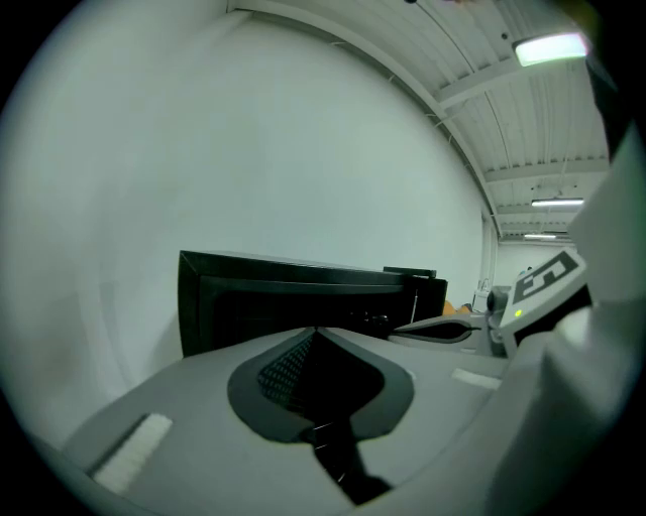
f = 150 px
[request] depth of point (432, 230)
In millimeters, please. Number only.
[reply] 1032
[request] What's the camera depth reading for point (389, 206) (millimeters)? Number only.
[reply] 796
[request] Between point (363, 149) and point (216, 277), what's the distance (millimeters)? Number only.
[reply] 899
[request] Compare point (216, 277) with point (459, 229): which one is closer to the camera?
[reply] point (216, 277)
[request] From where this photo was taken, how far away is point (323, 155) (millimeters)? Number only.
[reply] 609
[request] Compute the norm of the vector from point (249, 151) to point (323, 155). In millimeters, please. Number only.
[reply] 313
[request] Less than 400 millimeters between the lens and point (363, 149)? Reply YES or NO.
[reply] NO
